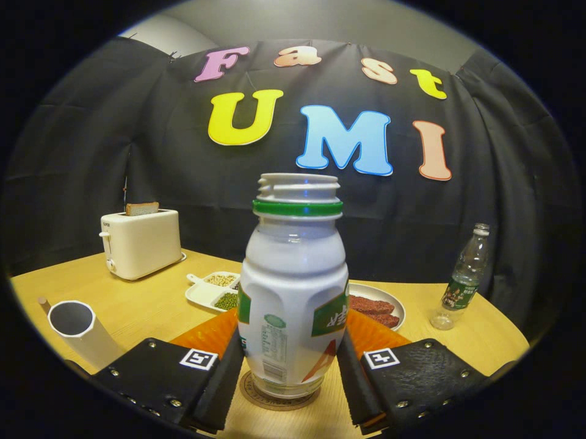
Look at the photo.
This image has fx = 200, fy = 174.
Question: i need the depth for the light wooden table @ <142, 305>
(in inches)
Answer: Close to 10.5 inches.

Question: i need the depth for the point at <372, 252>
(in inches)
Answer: Close to 26.2 inches.

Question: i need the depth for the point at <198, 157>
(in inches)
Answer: Close to 30.6 inches.

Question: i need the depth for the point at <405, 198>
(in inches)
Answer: Close to 24.7 inches.

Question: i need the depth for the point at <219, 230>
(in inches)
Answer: Close to 30.1 inches.

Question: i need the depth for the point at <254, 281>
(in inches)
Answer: Close to 3.1 inches.

